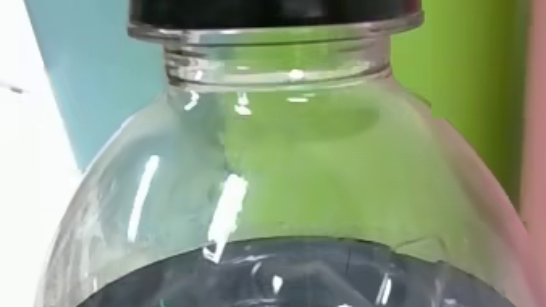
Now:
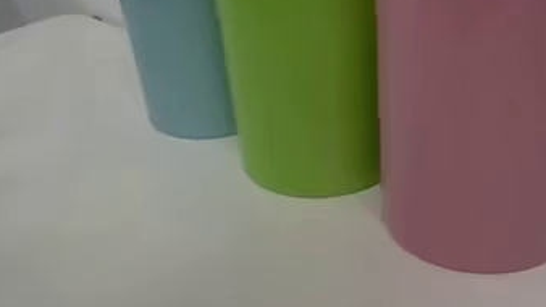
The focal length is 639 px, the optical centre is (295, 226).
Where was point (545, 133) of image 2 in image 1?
out of view
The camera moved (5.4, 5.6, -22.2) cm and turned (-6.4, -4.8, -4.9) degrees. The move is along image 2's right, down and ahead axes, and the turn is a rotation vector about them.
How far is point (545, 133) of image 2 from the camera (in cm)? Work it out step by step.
In image 1: out of view, so can't triangulate
Depth by eye ≈ 39.1 cm
